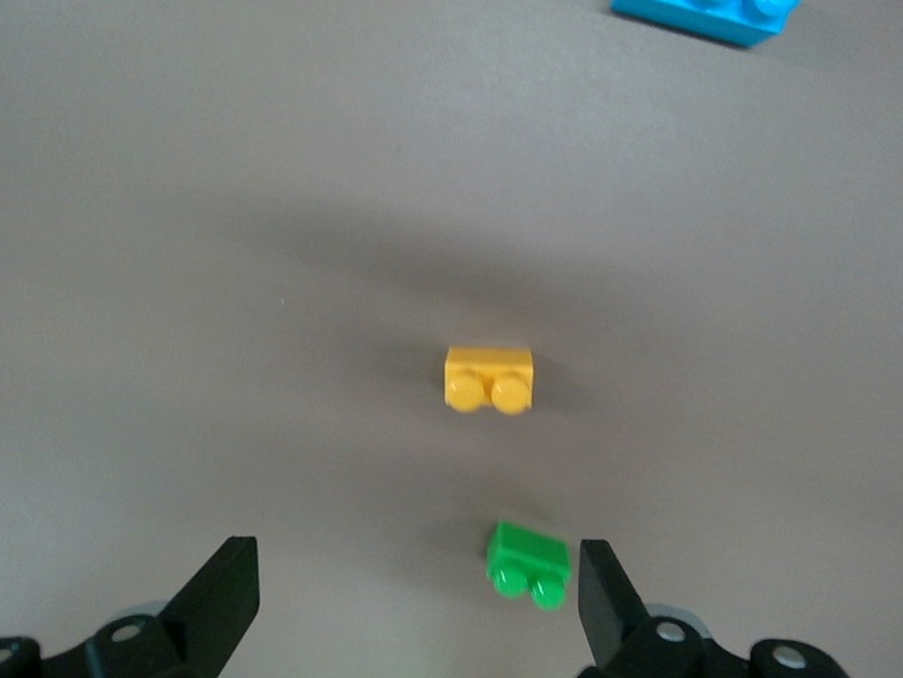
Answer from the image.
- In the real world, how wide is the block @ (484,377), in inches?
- 2.4 inches
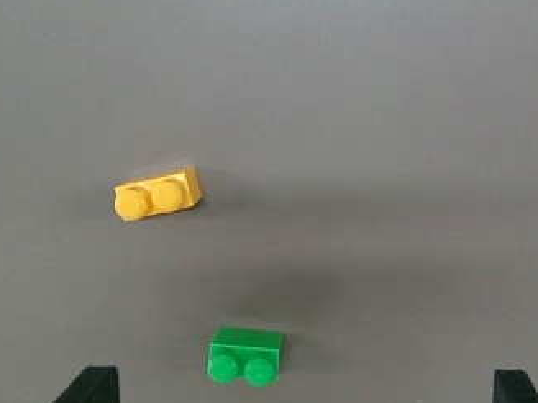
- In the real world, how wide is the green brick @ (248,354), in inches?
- 2.5 inches
